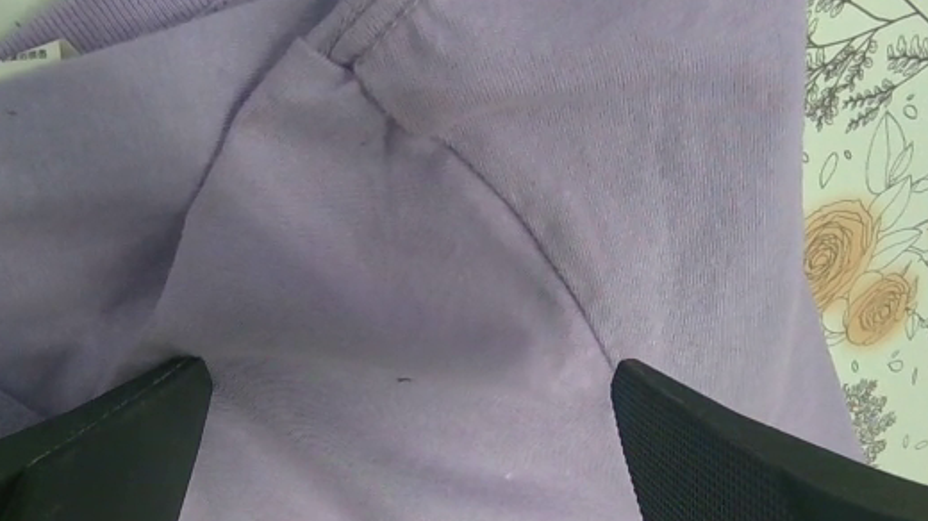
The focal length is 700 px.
[request] How far away from the fingertips is the fabric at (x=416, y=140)? No need to be exact.
[reply] 2 in
